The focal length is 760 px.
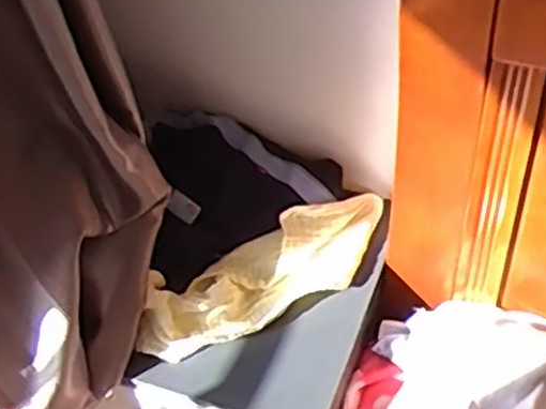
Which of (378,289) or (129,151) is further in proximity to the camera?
(378,289)

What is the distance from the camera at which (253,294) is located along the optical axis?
1024mm

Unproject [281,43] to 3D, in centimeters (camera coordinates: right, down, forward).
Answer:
(1.3, -24.8, 117.9)

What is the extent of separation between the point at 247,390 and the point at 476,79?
474 mm

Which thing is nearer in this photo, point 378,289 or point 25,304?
point 25,304

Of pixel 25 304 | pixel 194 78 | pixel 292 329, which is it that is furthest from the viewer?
pixel 194 78

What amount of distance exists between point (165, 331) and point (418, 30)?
0.477m

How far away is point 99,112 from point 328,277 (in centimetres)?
37.8

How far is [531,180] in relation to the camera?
85.8cm

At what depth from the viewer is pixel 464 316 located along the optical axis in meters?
0.996

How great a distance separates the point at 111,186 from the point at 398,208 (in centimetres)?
37.3

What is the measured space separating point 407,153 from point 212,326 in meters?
0.336

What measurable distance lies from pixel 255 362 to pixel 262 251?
156 mm

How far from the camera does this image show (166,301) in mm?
993

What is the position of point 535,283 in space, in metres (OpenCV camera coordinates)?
(0.338, 0.101, 0.957)

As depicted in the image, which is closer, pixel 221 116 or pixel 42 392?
pixel 42 392

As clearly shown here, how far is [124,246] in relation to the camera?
966 millimetres

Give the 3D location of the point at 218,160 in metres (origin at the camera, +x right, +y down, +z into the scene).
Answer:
(-0.075, -0.062, 1.081)

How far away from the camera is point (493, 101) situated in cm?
82.2

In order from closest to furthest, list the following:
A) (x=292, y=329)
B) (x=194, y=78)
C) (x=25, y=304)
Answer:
1. (x=25, y=304)
2. (x=292, y=329)
3. (x=194, y=78)

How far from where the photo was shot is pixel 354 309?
38.76 inches

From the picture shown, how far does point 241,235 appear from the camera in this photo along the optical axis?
1.057m

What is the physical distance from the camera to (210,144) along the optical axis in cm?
109.0
